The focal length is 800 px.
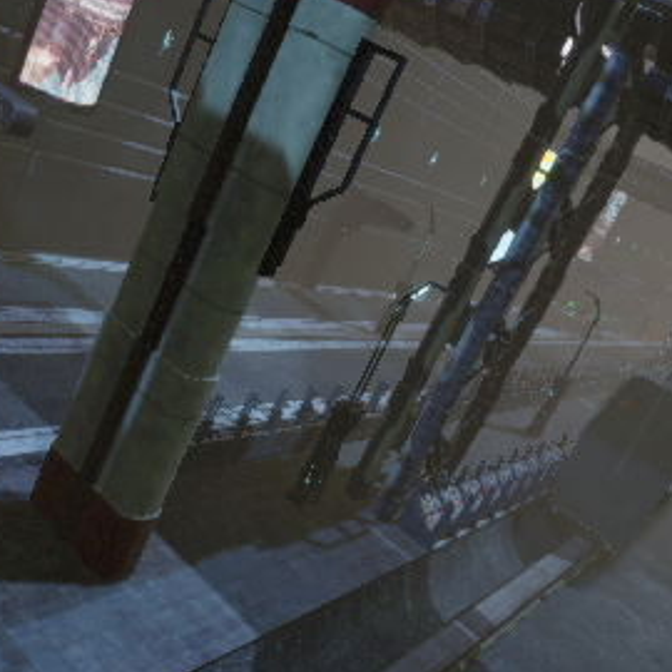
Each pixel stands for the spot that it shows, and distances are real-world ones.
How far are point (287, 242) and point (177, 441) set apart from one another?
3.44 meters

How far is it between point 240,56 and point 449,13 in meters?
8.42

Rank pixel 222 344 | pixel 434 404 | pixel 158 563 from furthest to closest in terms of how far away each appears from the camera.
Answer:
1. pixel 434 404
2. pixel 158 563
3. pixel 222 344

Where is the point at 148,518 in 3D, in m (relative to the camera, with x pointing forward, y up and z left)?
(12.28, -2.77, 2.84)

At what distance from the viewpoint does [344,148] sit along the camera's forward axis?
3298 cm

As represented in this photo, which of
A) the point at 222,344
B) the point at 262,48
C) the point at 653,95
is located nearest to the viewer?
the point at 262,48

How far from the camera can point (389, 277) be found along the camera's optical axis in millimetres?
41594

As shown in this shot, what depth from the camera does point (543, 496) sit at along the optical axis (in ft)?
80.5

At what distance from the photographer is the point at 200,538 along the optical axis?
47.9 feet

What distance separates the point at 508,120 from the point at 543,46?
1064 inches

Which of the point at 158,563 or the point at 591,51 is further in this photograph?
the point at 591,51

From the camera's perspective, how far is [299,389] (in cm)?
2353

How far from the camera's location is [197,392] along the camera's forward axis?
457 inches

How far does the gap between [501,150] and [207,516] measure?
33575mm

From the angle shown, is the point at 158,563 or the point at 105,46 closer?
the point at 158,563

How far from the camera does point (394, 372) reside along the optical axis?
29335mm

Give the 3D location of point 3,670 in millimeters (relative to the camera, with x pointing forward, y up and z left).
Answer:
(10219, -4185, 4152)

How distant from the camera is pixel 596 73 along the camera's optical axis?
16.7 metres

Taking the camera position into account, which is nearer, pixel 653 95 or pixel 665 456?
pixel 653 95

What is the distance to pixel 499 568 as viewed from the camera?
20.7 m

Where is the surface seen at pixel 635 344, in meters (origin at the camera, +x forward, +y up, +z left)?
(68.52, -0.68, -26.18)

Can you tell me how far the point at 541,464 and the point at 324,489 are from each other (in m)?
8.42

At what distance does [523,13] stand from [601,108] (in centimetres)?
292
